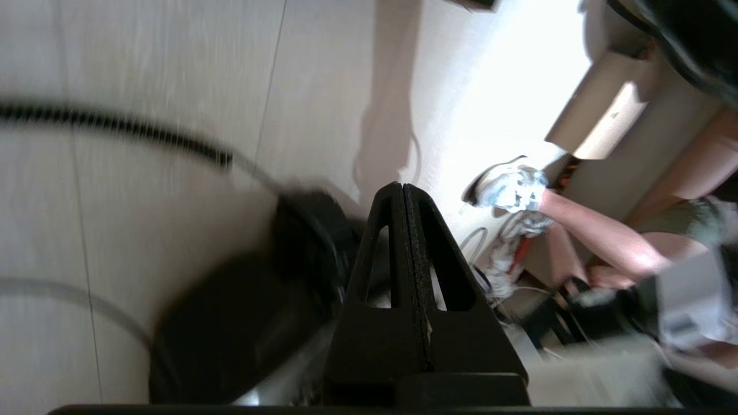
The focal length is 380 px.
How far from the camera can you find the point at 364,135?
2.077 feet

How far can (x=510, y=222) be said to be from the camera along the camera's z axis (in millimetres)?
1384

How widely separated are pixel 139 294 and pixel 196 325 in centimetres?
10.5

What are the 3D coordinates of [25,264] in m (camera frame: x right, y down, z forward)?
(-0.371, 0.053, 0.409)

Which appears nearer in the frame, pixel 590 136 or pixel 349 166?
pixel 349 166

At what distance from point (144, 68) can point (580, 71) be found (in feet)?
3.544

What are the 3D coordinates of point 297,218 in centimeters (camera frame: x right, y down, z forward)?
(-10.2, 0.4, 54.5)

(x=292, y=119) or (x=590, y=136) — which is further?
(x=590, y=136)

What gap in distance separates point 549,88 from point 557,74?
0.038 m

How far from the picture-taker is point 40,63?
0.318m

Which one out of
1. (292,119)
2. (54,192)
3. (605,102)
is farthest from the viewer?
(605,102)

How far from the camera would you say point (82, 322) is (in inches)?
19.65

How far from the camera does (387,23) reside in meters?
0.525

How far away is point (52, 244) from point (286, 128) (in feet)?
0.984

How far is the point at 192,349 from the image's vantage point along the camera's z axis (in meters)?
0.476

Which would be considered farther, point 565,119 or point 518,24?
point 565,119

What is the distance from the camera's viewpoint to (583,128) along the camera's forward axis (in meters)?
1.054

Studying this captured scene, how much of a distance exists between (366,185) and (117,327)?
0.456 m

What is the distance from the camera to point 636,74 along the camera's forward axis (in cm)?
96.9

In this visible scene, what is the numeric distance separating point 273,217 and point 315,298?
21.4 cm

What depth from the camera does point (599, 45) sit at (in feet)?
3.322

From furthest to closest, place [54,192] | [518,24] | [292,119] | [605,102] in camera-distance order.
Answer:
[605,102] > [518,24] > [292,119] > [54,192]

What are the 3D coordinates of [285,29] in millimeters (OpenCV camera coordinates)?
(-95, -217, 437)
